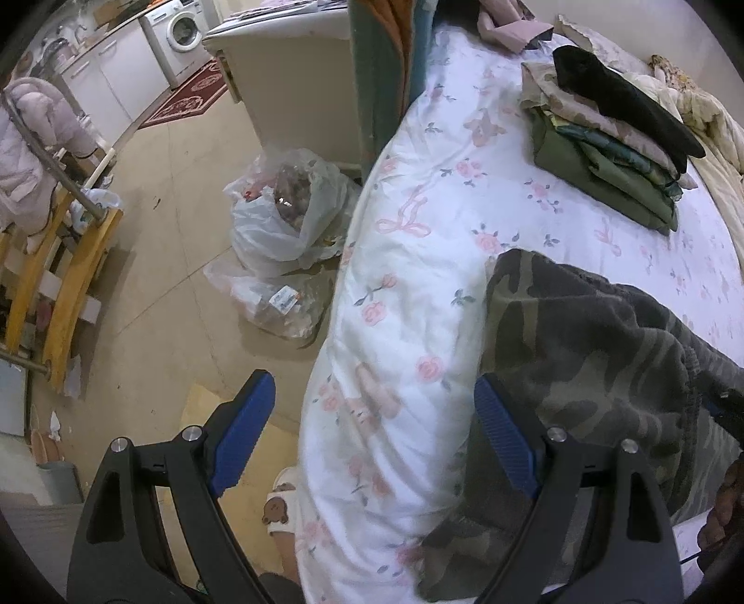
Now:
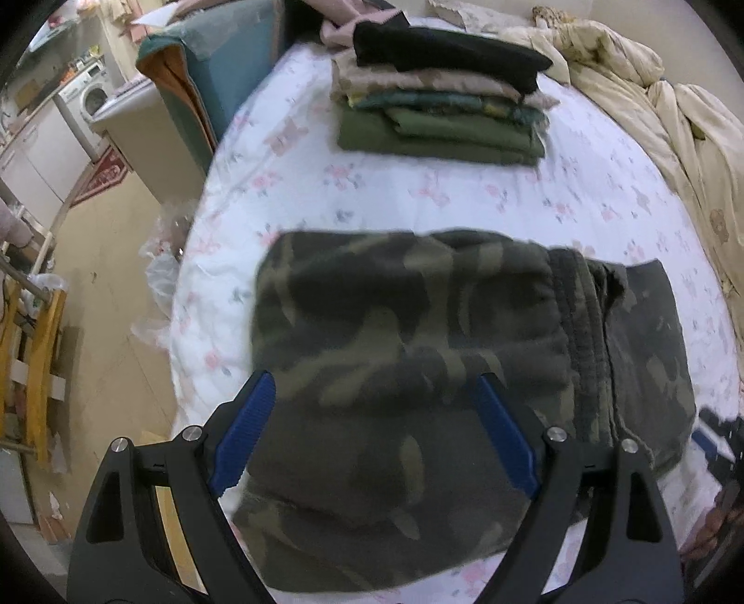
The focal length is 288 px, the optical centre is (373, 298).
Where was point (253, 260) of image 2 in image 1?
[473, 261]
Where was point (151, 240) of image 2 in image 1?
[242, 180]
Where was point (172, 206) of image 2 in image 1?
[278, 150]
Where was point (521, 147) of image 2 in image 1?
[664, 218]
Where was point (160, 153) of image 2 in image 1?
[284, 90]
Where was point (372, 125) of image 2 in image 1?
[570, 153]
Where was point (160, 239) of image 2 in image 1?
[255, 181]
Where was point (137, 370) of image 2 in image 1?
[194, 312]
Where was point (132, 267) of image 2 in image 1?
[206, 201]
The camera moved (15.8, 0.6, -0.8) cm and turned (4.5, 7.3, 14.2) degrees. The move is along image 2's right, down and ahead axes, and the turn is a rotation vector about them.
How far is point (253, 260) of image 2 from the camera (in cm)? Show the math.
Same point in image 1: (473, 261)
Lens distortion: too large to triangulate
Depth ≈ 25.0 cm
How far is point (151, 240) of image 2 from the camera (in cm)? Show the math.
Same point in image 1: (242, 180)
Lens distortion: too large to triangulate
Depth ≈ 66.1 cm
